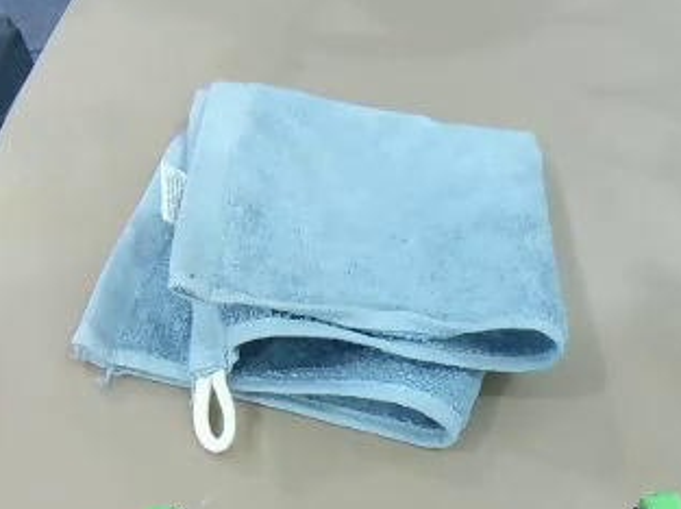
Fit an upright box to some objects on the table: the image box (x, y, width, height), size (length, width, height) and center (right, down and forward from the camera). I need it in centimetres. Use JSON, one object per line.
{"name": "light blue towel", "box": [74, 83, 492, 363], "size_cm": [19.9, 16.0, 3.2], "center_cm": [-0.3, -0.6, 35.2]}

